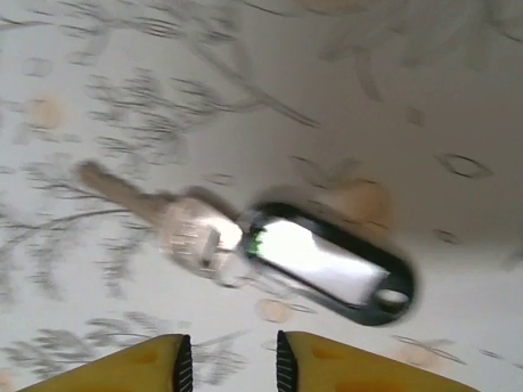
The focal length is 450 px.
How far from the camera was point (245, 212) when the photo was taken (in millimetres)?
120

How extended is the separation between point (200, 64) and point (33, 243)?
0.090 m

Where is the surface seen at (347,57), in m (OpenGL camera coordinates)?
(0.019, 0.030, -0.098)

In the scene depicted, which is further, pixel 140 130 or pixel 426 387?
pixel 140 130

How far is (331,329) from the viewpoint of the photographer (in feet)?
0.416

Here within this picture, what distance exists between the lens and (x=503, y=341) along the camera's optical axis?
0.114 metres

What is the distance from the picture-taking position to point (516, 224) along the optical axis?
0.335 feet

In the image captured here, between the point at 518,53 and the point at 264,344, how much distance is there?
0.100 m

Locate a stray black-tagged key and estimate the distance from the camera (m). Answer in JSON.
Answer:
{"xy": [317, 257], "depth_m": 0.118}

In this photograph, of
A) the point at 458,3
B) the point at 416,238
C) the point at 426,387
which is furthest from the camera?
the point at 416,238

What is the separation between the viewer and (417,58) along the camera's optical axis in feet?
0.310

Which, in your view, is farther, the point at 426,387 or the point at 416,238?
the point at 416,238

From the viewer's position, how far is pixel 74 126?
12.5 centimetres

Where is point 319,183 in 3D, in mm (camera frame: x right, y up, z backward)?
(14, 3, -111)

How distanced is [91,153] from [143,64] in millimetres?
33

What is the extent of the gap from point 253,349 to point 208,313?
1.8 cm

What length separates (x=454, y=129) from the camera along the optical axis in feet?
0.321

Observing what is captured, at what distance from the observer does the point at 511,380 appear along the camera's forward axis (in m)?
0.117
